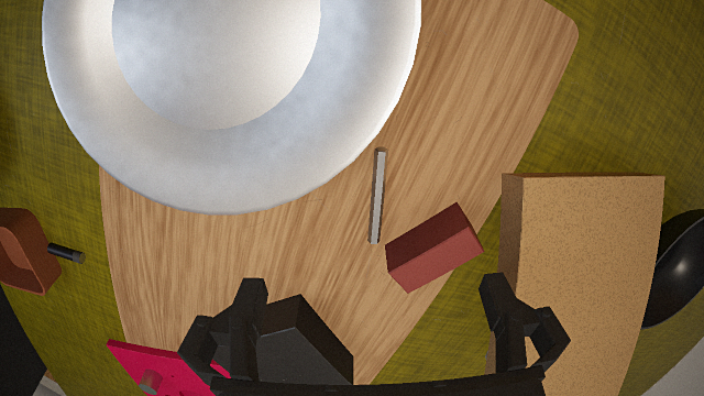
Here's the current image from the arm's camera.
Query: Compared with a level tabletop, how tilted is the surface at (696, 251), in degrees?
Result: 48 deg
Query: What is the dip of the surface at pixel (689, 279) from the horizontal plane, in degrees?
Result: 58 deg
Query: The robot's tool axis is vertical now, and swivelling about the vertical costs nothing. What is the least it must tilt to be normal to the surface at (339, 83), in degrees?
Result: 23 deg
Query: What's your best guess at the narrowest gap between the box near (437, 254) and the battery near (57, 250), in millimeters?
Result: 257 millimetres
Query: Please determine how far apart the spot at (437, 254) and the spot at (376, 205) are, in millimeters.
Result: 46 millimetres
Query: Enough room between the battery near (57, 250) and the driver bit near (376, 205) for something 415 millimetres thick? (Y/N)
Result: N
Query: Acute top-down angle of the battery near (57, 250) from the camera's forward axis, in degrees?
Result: 81 deg
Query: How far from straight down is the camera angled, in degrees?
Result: 30 deg
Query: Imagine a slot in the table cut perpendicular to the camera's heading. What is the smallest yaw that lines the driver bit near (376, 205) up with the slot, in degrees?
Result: 88 deg
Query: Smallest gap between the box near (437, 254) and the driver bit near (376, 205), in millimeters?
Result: 6 millimetres
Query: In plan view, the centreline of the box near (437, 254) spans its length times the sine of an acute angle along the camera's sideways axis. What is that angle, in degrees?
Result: 52 deg
